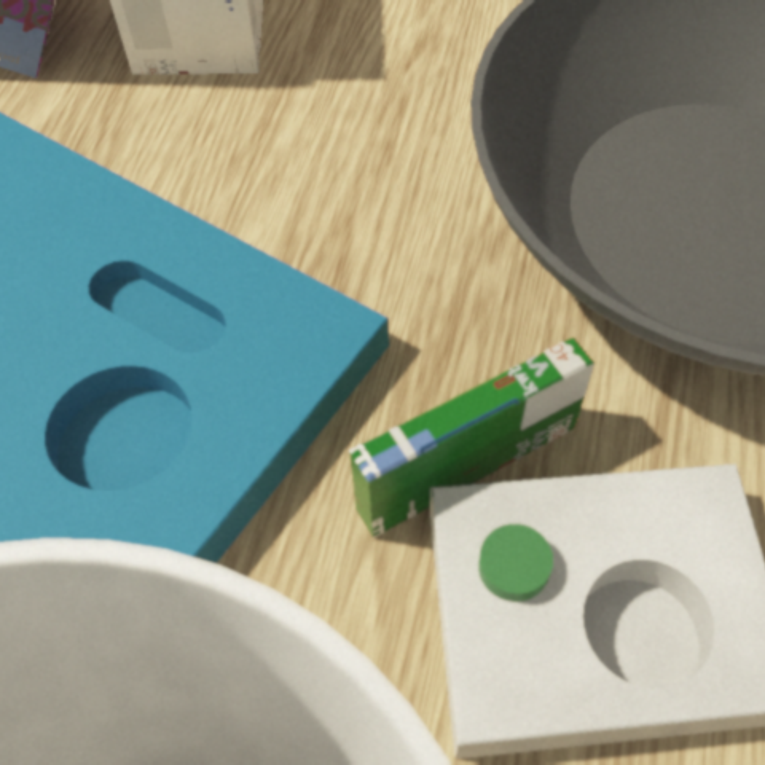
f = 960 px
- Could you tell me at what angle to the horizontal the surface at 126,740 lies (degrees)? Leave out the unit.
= 88
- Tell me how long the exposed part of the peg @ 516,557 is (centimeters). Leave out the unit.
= 0.6
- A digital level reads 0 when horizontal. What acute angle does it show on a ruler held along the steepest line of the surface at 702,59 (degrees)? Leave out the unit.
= 44
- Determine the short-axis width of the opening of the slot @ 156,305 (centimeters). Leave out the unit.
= 1.8
